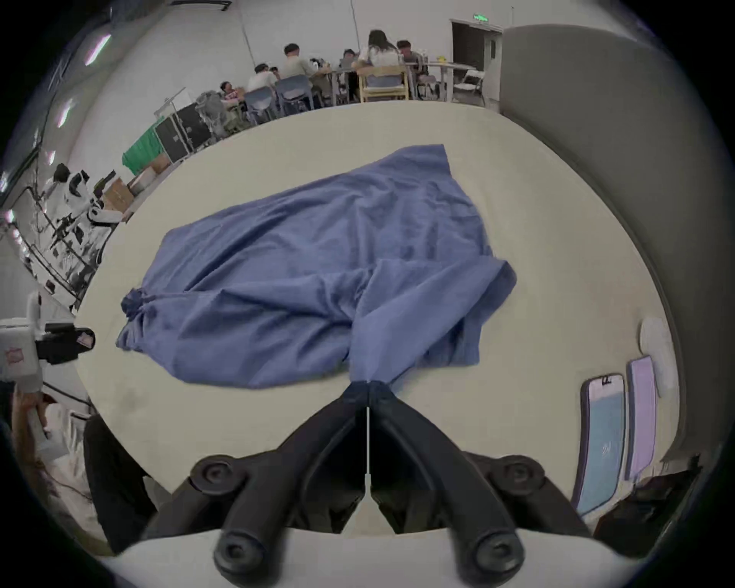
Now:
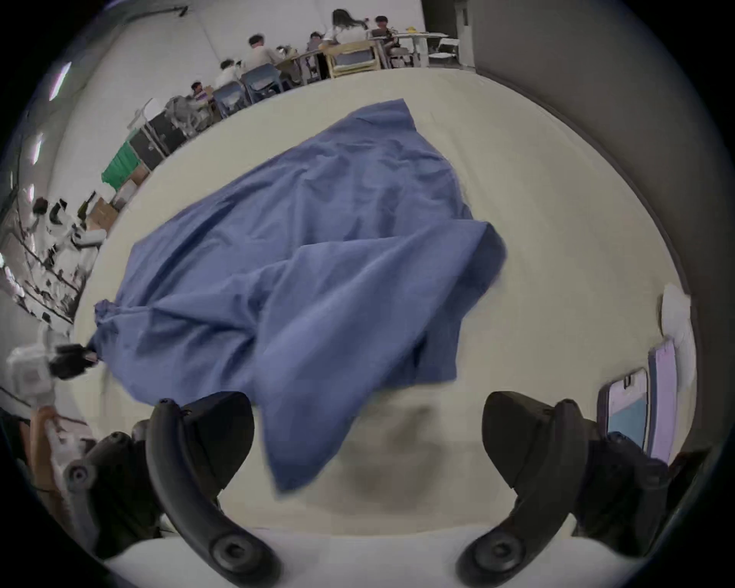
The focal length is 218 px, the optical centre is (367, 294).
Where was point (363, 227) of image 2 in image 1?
[415, 254]
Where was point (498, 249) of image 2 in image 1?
[511, 279]
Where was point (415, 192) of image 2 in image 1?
[451, 230]
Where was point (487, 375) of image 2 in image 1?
[497, 363]
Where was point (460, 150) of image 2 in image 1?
[485, 197]
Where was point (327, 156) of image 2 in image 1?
[380, 189]
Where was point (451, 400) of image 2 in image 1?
[471, 379]
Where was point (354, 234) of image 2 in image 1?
[409, 257]
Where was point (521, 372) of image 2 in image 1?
[522, 364]
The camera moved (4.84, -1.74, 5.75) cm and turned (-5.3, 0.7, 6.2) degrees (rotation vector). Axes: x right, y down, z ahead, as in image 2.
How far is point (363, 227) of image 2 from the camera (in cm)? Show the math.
In image 1: (415, 254)
Lens distortion: small
Without the rotation = (415, 254) rotated by (5.3, -0.7, -6.2) degrees = (407, 228)
Shift in x = 407 - 363 = 44 px
Pixels from centre = 407 - 367 = 40 px
Depth = (focal length * move right - pixels from centre * move ahead) / shift = (218 * 4.84 - 40 * 5.75) / 44 = (1055.12 - 230) / 44 = 825.12 / 44 = 18.8 cm
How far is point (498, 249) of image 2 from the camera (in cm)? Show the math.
In image 1: (511, 279)
Lens distortion: too large to triangulate
Depth ≈ 15.8 cm
